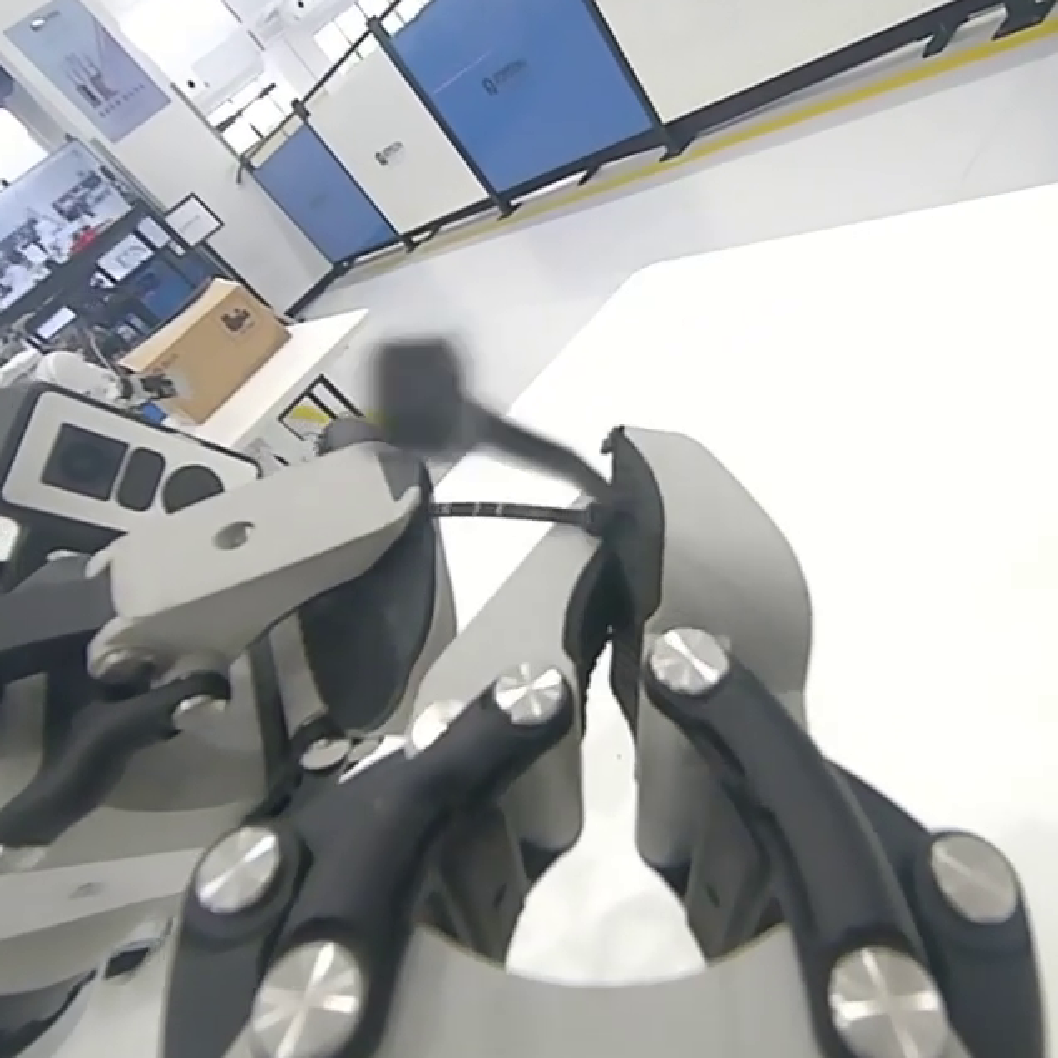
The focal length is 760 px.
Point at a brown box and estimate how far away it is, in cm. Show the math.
Position in the image: (232, 331)
Endpoints: (178, 317), (242, 382)
Span in pixels = √((242 - 178)² + (382 - 317)²) = 91 px
Physical span ≈ 17.7 cm
Depth = focal length · physical span / span in pixels = 760 · 17.7 / 91 = 147.8 cm
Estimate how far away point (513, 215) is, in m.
3.625
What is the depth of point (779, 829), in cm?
7.2
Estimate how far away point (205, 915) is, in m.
0.066
